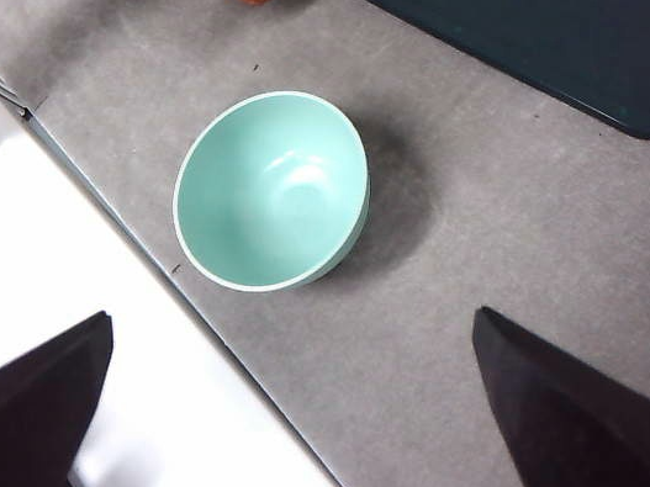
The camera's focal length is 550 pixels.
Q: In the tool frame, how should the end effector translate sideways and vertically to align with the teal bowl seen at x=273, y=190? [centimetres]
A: The alignment correction needed for the teal bowl seen at x=273, y=190 in the tool frame is 1.4 cm left and 6.0 cm down.
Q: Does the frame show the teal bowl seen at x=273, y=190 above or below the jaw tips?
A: In the frame, the teal bowl seen at x=273, y=190 is above the jaw tips.
